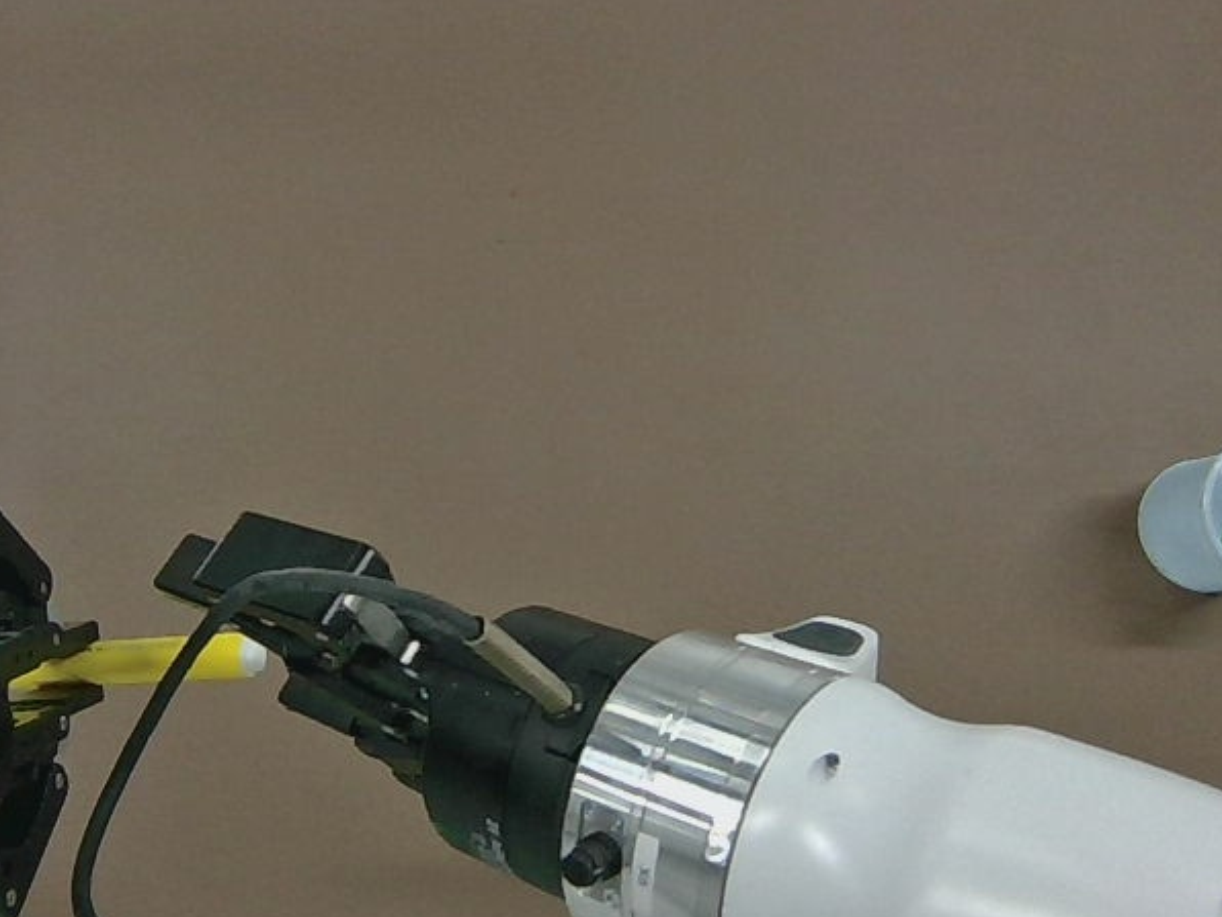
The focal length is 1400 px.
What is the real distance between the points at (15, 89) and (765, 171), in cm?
49.2
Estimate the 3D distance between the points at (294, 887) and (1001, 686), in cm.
44.8
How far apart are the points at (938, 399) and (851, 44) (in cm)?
24.3
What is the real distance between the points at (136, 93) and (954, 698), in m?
0.649
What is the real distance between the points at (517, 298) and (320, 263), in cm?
12.8
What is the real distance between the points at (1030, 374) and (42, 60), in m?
0.673
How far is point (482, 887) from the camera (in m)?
0.847
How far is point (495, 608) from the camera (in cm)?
86.6
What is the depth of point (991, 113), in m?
0.924
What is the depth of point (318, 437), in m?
0.885
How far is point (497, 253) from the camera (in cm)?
89.9
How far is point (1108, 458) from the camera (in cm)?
88.8
